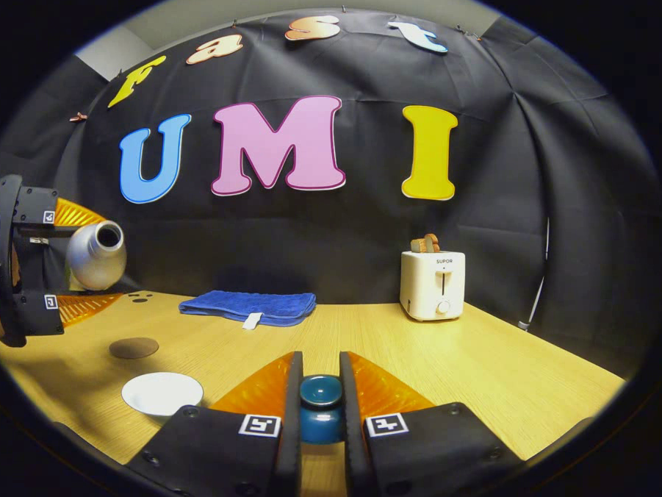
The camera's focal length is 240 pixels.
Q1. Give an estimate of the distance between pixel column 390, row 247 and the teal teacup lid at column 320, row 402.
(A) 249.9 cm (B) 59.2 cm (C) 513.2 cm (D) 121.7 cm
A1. (B)

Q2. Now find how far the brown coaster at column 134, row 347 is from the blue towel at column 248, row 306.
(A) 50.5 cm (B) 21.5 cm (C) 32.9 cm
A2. (C)

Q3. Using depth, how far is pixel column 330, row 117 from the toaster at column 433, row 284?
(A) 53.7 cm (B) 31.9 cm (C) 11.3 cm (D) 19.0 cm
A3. (A)

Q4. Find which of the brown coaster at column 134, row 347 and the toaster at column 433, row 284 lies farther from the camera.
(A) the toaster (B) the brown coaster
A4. (A)

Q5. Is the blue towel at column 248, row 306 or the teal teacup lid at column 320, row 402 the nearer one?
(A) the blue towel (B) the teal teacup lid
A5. (B)

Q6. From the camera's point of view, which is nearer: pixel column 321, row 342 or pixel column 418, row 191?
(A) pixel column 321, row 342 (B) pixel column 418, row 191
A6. (A)

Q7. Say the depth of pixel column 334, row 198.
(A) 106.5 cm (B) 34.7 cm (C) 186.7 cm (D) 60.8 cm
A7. (D)

